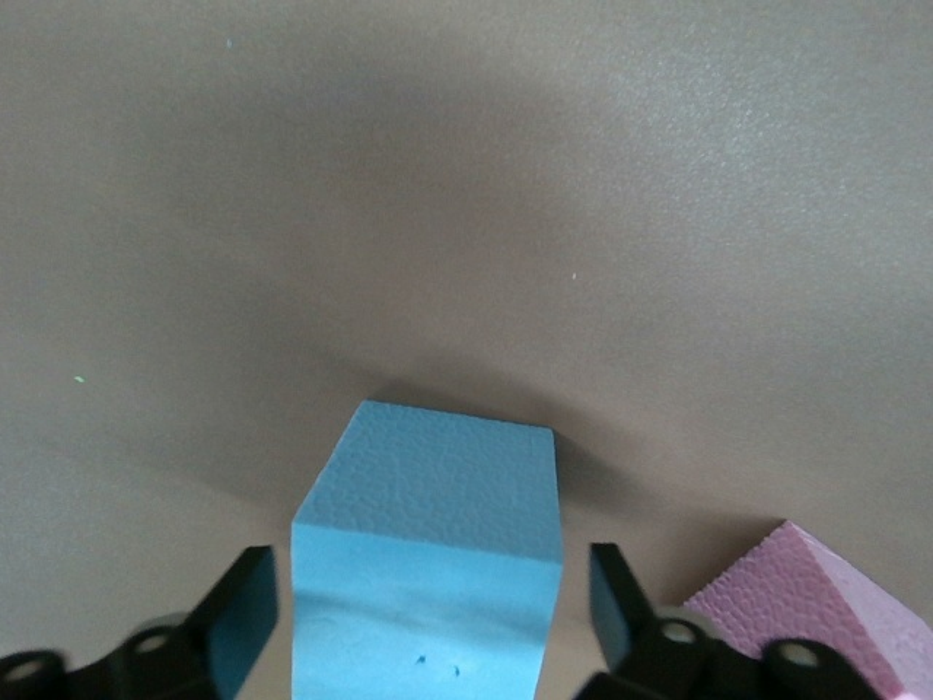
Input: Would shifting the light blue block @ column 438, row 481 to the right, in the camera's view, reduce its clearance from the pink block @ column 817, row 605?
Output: Yes
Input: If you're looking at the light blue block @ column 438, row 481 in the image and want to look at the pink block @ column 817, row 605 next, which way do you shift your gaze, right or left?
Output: Right
